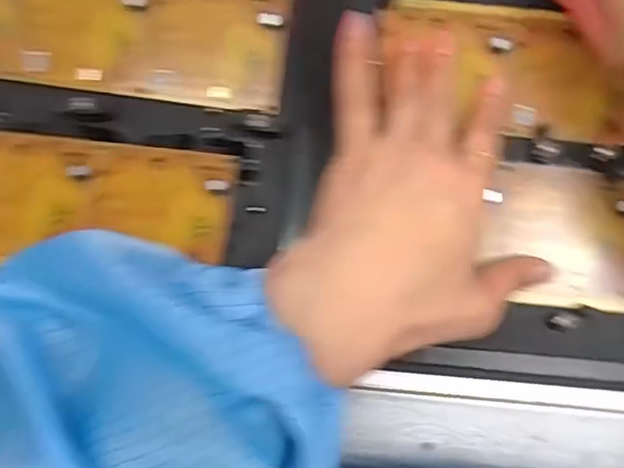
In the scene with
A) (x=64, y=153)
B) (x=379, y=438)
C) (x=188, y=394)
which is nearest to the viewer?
(x=188, y=394)

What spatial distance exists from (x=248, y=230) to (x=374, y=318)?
0.10 meters

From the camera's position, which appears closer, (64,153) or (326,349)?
(326,349)

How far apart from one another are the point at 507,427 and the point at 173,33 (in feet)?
0.88

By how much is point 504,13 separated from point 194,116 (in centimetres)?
17.7

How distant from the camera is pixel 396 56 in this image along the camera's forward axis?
29.9cm

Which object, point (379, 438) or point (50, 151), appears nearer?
point (379, 438)

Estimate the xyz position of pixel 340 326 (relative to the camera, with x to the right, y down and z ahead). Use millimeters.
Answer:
(11, 35, 219)

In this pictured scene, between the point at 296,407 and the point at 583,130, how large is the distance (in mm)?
217

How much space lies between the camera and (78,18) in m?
0.31

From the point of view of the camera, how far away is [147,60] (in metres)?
0.31

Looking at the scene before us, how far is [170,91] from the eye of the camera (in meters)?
0.31

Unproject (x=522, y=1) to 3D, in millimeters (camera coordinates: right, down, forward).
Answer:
(117, -128, 313)

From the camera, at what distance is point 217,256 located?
11.60 inches

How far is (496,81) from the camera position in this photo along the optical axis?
0.995ft

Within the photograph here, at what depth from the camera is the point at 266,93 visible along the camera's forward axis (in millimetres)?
311

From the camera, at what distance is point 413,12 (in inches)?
12.27

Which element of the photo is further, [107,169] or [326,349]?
[107,169]

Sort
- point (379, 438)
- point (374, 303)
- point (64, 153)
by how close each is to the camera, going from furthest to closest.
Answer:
point (64, 153), point (379, 438), point (374, 303)

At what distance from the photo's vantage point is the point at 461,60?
11.98 inches

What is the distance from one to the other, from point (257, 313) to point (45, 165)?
0.16 metres

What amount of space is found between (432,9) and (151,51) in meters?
0.15

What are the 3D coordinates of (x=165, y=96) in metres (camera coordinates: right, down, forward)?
(-0.078, -0.073, 0.314)
